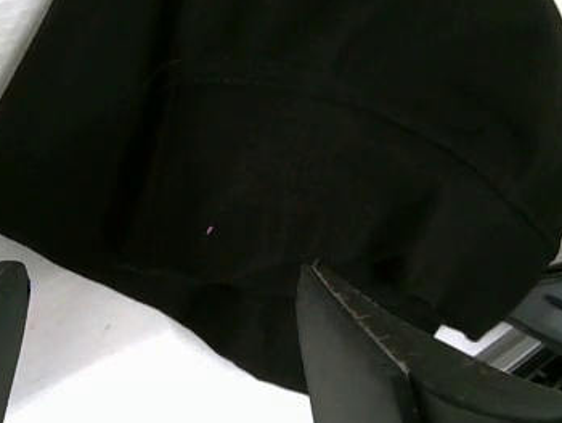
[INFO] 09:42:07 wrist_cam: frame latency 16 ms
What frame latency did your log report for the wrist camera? 16 ms
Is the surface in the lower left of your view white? Yes, the surface there is white.
The spot at (301, 381) or the clothing at (323, 57): which one is farther away from the camera? The spot at (301, 381).
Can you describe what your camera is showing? A large piece of black fabric with a visible seam lies spread over a white surface, with dark gripper fingers reaching in from the bottom of the view.
depth of the spot at (350, 47) 222 millimetres.
